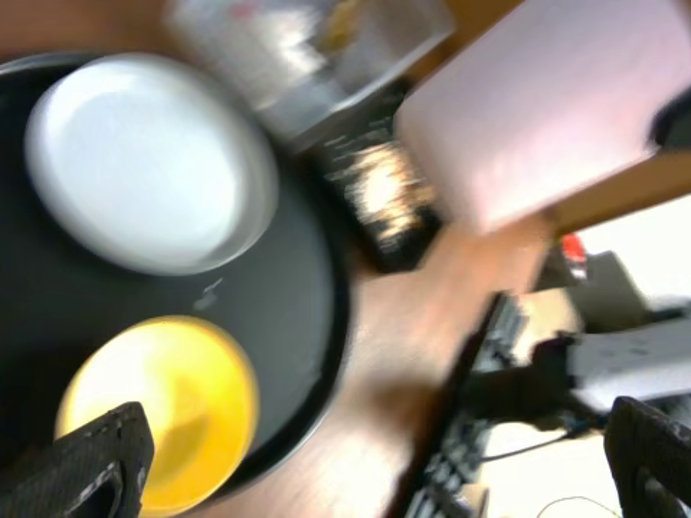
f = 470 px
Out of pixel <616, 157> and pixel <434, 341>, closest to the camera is pixel <616, 157>.
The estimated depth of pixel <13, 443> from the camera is 30 centimeters.
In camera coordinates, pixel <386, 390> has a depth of 50 centimeters.
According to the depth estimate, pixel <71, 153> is 36 centimeters from the camera.
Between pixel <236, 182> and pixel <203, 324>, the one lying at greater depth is pixel <236, 182>.
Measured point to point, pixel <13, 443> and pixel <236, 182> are 26 centimeters apart.
